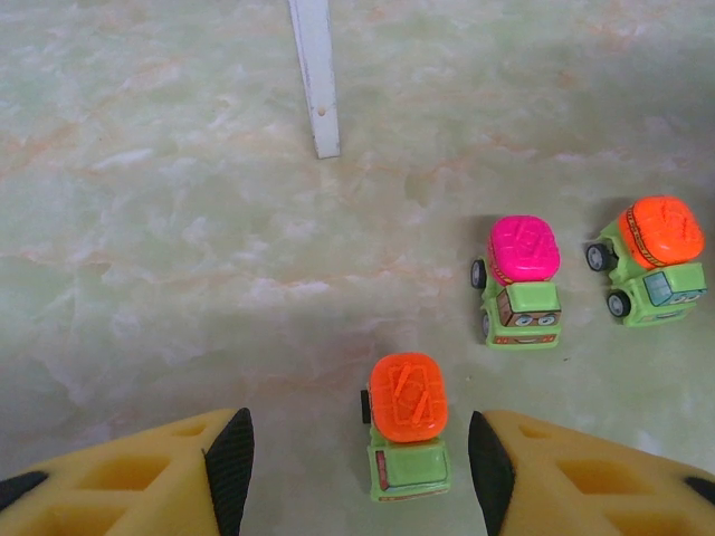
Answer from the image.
**Question:** Let me know whether the orange-topped green truck @ (408,424) is farther from the camera than 4 in. Write 1 for yes and 0 for no.
**Answer:** 1

**Question:** I need the actual distance from the magenta-topped truck @ (522,280) to the orange-topped green truck @ (408,424), not the on-screen one. Measure in inches.
**Answer:** 2.8 in

**Question:** Depth to point (572,217), please. Measure in inches.
**Answer:** 8.5 in

**Question:** Ranking the magenta-topped truck @ (522,280) and point (64,216) by distance from the camera, which comes out farther?
**Answer:** point (64,216)

**Question:** Determine whether the white shelf leg @ (316,78) or point (565,161) is closer to the camera.
**Answer:** the white shelf leg @ (316,78)

**Question:** Checking: how far is point (182,248) from my camera right now? Measure in inches.
**Answer:** 8.2 in

